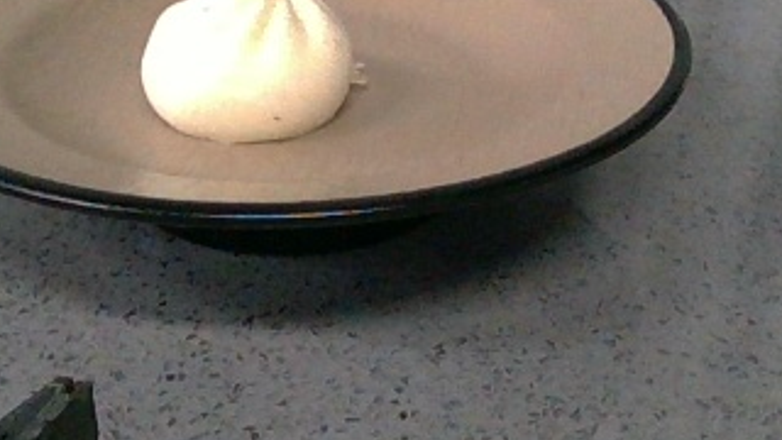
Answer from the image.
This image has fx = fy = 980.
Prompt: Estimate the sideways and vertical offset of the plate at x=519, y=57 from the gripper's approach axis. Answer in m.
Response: 0.030 m to the right / 0.045 m down.

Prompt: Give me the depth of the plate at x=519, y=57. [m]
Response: Approximately 0.300 m.

